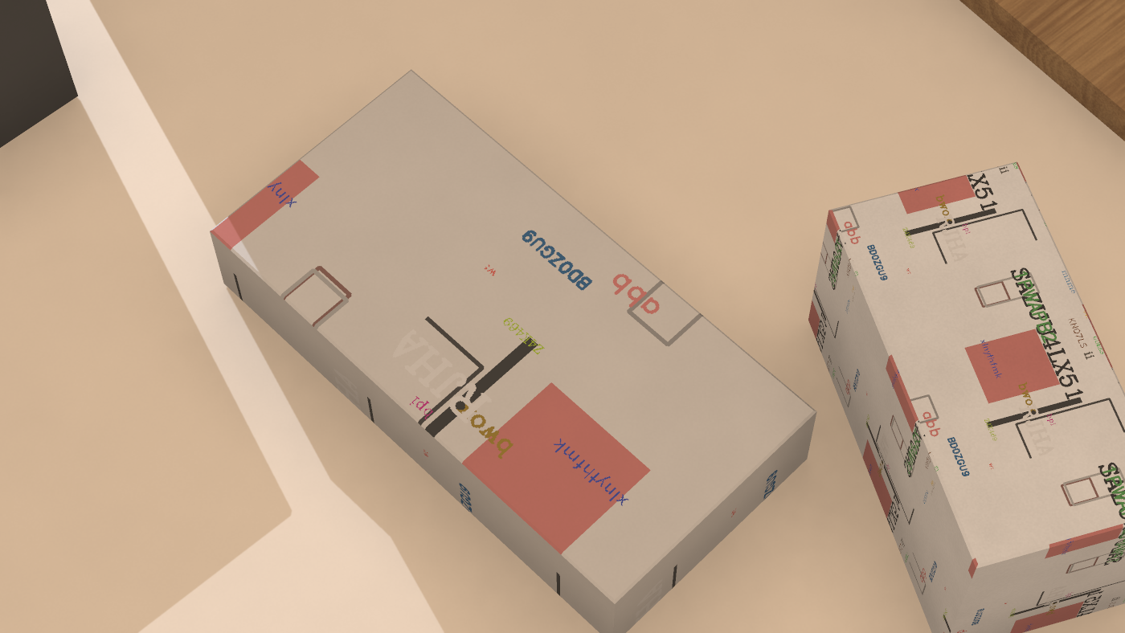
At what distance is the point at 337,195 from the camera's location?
0.749m

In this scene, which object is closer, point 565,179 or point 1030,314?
point 1030,314

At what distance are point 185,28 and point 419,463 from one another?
0.653 feet

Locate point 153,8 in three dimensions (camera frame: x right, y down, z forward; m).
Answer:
(-0.150, -0.113, 0.831)

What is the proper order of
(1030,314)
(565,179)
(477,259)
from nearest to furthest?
(1030,314) → (477,259) → (565,179)

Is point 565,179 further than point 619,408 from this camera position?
Yes

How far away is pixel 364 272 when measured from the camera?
735 mm

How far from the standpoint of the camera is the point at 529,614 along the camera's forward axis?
0.716 m

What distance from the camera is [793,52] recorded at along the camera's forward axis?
2.692 feet

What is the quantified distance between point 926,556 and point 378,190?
0.705ft

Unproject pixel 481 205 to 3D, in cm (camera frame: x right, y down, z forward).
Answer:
(-2.7, -3.7, 74.7)

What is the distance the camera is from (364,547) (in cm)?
72.7

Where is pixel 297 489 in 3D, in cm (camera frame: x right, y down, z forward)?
(-8.6, 5.6, 73.7)

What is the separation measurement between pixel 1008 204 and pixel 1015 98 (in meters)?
0.117

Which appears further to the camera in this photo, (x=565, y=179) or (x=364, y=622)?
(x=565, y=179)

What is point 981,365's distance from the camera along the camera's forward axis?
67.6 centimetres

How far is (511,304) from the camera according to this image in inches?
28.69

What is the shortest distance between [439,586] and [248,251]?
126 millimetres

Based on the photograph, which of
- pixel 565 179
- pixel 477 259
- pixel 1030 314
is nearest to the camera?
pixel 1030 314

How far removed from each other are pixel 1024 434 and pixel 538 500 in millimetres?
148

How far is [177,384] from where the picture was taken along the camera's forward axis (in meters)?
0.756

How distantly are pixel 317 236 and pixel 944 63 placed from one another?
0.787 feet

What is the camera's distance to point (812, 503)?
734 mm
